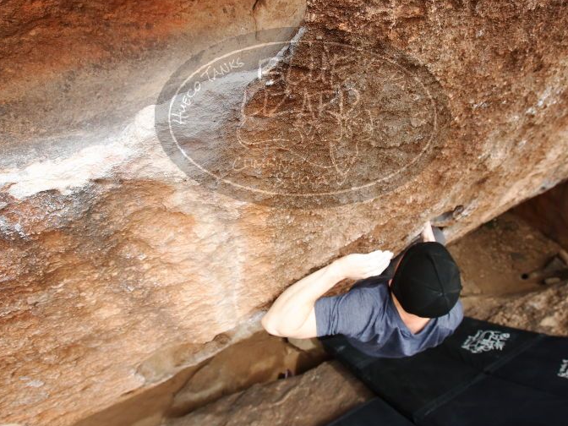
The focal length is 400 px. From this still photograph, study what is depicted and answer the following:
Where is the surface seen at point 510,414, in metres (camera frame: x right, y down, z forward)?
(0.71, 0.63, 1.23)

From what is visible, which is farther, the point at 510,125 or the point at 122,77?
the point at 510,125

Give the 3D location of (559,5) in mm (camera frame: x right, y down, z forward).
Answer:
(594, -447, 838)

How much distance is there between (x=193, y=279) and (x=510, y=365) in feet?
3.89

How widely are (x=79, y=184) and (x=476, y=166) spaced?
1.05 m

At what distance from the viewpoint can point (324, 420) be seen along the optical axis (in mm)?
1423

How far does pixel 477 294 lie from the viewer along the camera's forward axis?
2314 millimetres

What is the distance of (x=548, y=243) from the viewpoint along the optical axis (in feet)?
8.68

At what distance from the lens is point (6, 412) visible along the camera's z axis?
44.1 inches

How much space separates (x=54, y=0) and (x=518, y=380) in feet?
5.43

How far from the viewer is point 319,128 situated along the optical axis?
833 mm

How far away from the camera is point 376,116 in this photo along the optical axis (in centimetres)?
87

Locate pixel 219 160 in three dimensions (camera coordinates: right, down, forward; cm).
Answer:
(-13, -11, 82)

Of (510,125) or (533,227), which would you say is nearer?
(510,125)

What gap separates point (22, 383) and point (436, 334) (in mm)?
1189

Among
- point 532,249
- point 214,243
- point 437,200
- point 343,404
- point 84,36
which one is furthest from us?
point 532,249

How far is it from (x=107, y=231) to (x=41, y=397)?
2.05 feet

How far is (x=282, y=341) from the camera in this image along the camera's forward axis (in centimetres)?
177

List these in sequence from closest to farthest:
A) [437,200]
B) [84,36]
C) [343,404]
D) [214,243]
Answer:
[84,36] → [214,243] → [437,200] → [343,404]

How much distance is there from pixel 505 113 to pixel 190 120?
0.80 meters

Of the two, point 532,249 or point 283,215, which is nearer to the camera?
point 283,215

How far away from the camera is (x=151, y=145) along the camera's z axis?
0.75m

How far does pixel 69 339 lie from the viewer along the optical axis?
1029 millimetres
